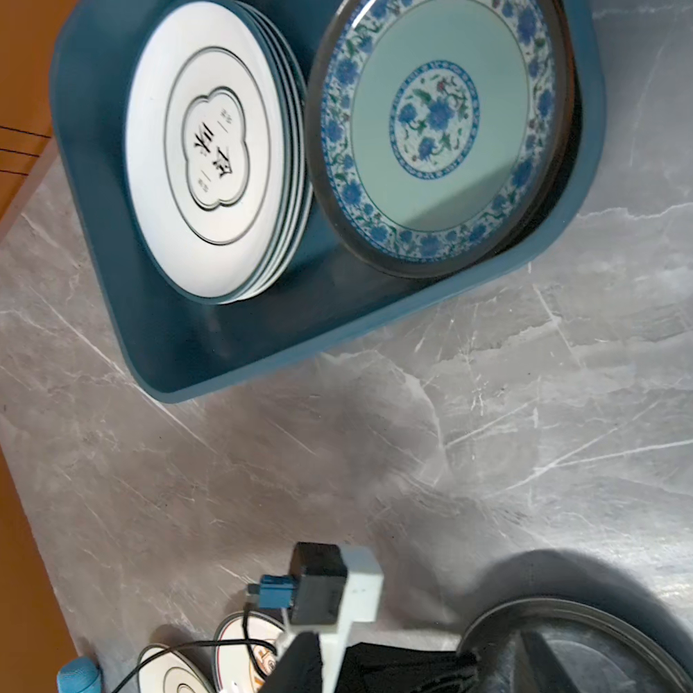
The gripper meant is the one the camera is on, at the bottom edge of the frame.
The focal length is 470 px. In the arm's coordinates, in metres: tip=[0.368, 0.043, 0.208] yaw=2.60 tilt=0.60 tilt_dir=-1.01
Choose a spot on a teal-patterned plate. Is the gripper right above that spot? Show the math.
Teal-patterned plate: pixel (438, 94)
Where the gripper would land: (593, 418)
Error right in the picture: about -0.085 m
Error up in the picture: about 0.160 m
Picture right, in the arm's axes = (cos(yaw), sin(yaw)) = (cos(2.60), sin(2.60)) = (-0.857, 0.516)
Picture up, in the arm's axes = (-sin(yaw), cos(yaw)) = (-0.516, -0.857)
Move = error right * picture right + error up * picture up = -0.085 * (-0.857, 0.516) + 0.160 * (-0.516, -0.857) = (-0.010, -0.181) m
New position = tip + move = (0.368, 0.043) + (-0.010, -0.181) = (0.358, -0.138) m
Distance to move = sqrt((-0.010)^2 + (-0.181)^2) = 0.181 m
Lined up (within 0.02 m)? 0.181 >= 0.02, so no
